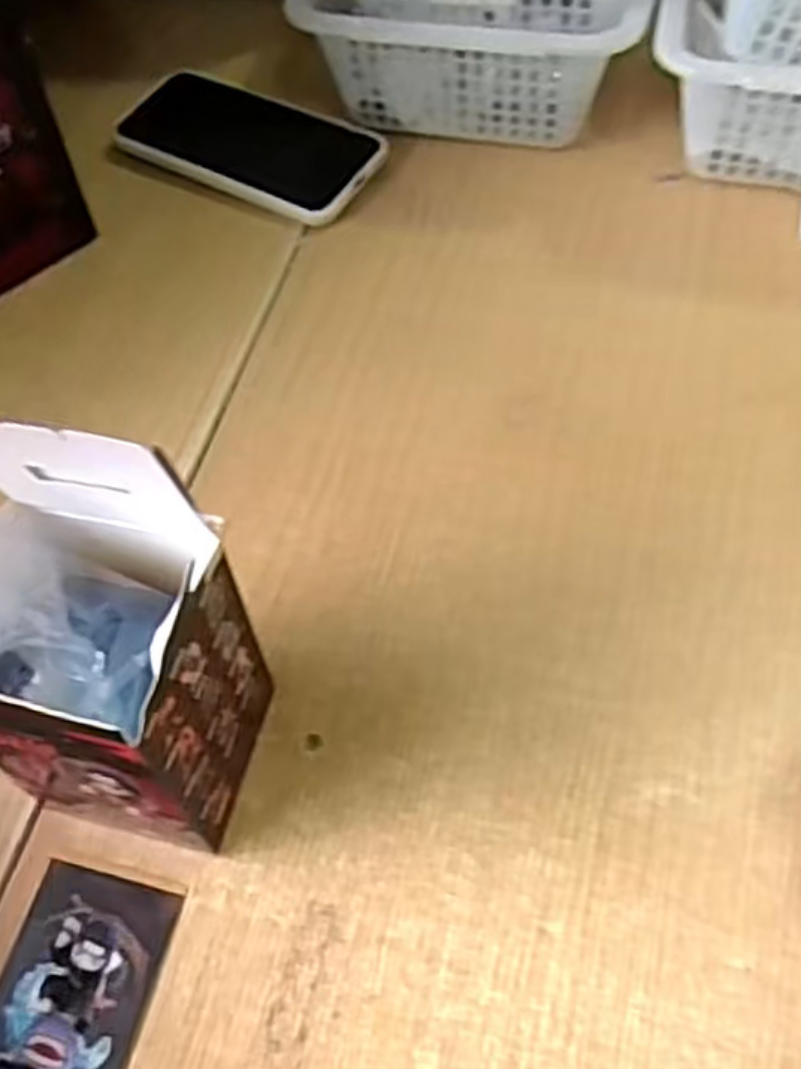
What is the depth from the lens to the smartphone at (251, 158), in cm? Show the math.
Opposite edges: (133, 106), (363, 188)
Real span across the line of sight ≈ 14.6 cm
Span in the image = √((363 - 133)² + (188 - 106)²) = 244 px
Focal length ≈ 1010 px
Distance = focal length · real span / span in the image = 1010 · 14.6 / 244 = 60.4 cm
